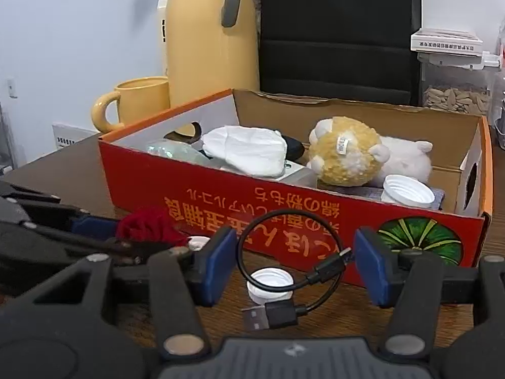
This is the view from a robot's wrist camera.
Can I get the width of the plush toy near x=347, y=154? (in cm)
6.1 centimeters

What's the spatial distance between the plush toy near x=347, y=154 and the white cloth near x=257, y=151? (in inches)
3.3 inches

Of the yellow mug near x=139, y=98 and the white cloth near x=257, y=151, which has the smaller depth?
The white cloth

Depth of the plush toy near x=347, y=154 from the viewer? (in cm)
28.0 centimeters

